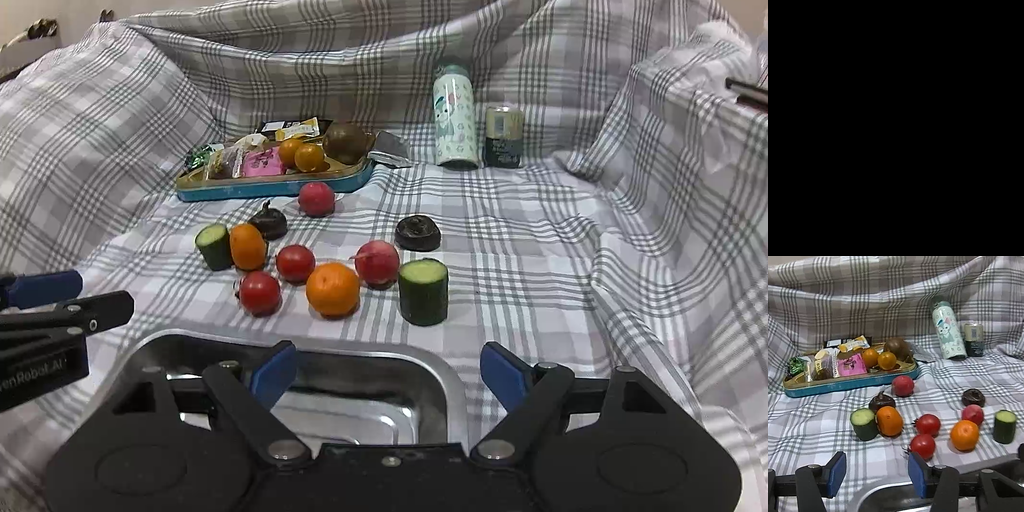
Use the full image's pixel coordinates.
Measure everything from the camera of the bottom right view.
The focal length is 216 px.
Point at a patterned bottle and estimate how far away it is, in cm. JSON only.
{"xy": [948, 334], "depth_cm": 51.6}
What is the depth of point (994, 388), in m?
0.394
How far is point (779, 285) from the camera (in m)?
0.477
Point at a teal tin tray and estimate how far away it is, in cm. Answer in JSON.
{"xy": [848, 386], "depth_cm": 43.4}
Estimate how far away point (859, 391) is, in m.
0.419
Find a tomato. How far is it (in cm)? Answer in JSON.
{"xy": [922, 446], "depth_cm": 25.8}
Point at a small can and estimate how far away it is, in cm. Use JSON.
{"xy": [974, 339], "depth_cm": 52.2}
